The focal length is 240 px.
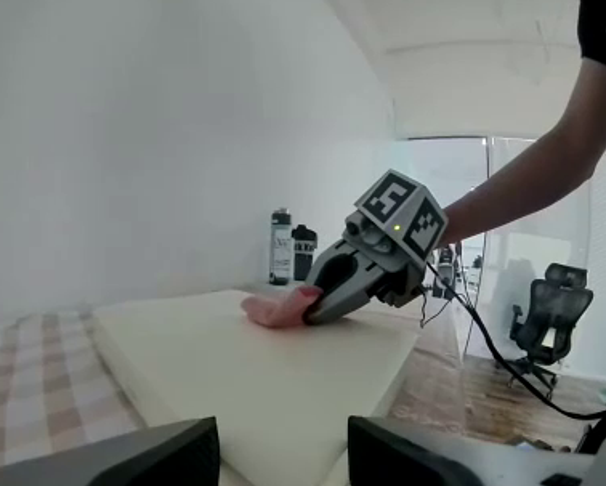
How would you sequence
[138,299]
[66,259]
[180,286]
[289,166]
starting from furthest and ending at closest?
1. [289,166]
2. [180,286]
3. [138,299]
4. [66,259]

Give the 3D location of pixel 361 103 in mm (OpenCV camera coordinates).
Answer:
(393, -948, 1574)

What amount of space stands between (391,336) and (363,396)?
13.3 cm

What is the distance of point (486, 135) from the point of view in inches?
99.09

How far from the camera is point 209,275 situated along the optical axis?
0.716m

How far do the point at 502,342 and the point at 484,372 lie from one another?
1.612 ft

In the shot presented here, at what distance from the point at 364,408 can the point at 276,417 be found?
0.175ft

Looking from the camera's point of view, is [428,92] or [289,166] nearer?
[289,166]

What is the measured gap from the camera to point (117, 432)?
127mm

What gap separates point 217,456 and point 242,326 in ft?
0.588

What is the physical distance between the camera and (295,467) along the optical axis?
0.081 metres

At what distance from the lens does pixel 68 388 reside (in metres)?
0.160

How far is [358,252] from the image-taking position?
28.8cm

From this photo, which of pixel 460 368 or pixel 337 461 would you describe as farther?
pixel 460 368

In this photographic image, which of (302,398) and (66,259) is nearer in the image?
(302,398)

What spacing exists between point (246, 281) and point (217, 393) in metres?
0.747

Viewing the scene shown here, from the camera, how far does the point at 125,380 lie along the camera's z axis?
0.524 ft

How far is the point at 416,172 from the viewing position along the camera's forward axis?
3051 mm

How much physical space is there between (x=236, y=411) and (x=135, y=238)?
574mm

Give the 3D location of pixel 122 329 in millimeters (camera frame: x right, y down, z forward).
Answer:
(-173, 76, 186)

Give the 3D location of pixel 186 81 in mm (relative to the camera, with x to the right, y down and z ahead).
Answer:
(-313, -473, 606)

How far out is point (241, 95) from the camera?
2.537 feet

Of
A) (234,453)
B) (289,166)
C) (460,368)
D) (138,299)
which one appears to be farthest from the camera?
(289,166)
